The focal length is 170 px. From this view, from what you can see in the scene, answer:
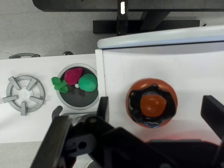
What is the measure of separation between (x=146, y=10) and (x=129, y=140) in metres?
0.278

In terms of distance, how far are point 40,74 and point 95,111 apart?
0.753 ft

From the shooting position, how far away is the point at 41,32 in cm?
105.0

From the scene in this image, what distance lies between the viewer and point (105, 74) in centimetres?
21.4

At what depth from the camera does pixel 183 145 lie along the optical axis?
0.296ft

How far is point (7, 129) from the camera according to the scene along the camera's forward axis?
0.654m

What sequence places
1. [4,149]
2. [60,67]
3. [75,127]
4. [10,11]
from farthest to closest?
[4,149], [10,11], [60,67], [75,127]

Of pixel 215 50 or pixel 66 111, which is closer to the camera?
pixel 215 50

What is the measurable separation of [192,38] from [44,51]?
1.035 meters

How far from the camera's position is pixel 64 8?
0.315m

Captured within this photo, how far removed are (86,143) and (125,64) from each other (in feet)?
0.386

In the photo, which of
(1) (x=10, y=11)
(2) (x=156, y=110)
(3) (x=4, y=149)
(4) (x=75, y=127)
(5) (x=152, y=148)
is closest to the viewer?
(5) (x=152, y=148)

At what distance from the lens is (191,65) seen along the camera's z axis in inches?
7.97

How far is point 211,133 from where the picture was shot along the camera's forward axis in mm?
213

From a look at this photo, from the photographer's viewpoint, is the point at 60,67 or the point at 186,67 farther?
the point at 60,67

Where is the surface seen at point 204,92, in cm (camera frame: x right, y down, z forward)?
(11.5, 1.0, 20.5)

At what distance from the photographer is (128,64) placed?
20.9 cm

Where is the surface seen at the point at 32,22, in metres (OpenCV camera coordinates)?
(-0.466, -0.362, 1.046)

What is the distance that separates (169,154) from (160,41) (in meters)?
0.116

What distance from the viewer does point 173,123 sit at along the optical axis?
215 mm

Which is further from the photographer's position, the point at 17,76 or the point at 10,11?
the point at 10,11

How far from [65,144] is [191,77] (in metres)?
0.169

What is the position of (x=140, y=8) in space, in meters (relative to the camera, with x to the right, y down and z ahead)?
(0.050, -0.134, 0.302)
